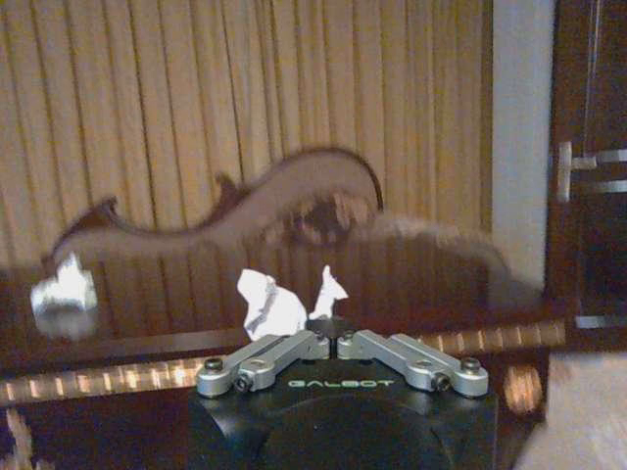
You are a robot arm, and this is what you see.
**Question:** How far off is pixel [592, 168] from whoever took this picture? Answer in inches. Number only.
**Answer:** 66.4

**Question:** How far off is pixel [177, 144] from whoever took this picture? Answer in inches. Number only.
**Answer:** 93.2

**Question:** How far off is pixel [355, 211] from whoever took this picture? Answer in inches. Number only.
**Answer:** 68.3

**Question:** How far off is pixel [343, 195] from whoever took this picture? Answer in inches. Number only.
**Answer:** 68.7

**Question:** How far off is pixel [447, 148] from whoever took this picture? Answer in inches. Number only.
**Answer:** 102.0

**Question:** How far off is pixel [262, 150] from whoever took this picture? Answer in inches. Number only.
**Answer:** 95.3

